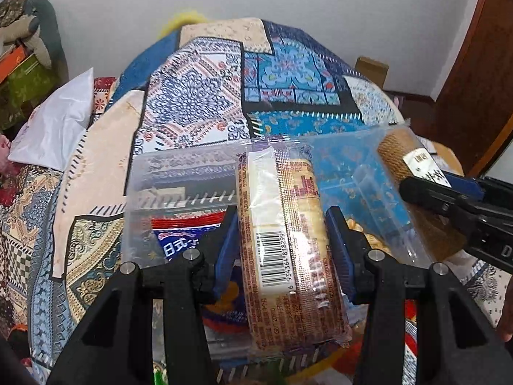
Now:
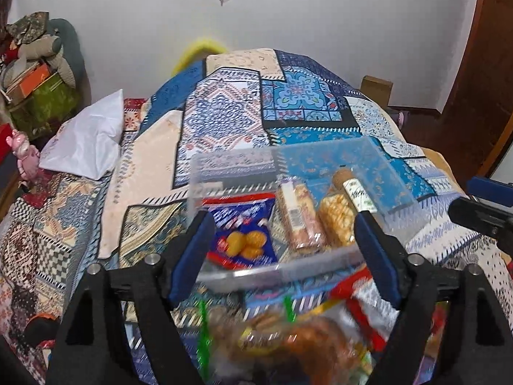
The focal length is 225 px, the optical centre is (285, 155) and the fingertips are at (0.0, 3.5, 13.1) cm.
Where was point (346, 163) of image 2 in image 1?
[349, 162]
